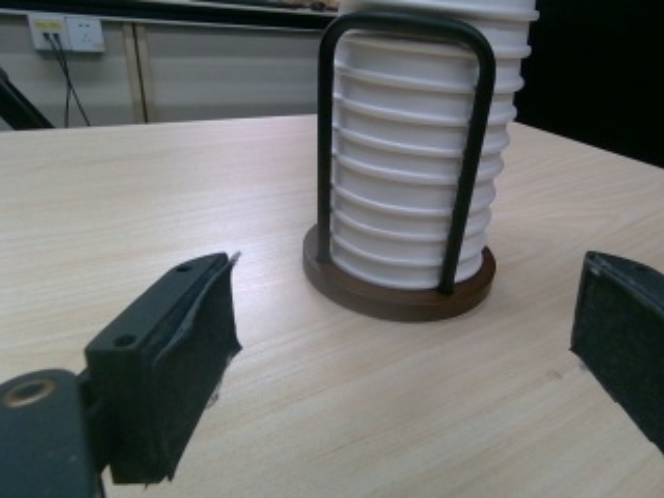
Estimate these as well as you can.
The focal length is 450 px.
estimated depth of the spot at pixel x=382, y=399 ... 0.17 m
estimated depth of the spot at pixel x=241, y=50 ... 1.58 m
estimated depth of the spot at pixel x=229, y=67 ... 1.59 m
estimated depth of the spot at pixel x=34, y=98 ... 1.35 m
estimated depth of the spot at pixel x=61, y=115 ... 1.41 m
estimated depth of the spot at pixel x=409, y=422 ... 0.16 m
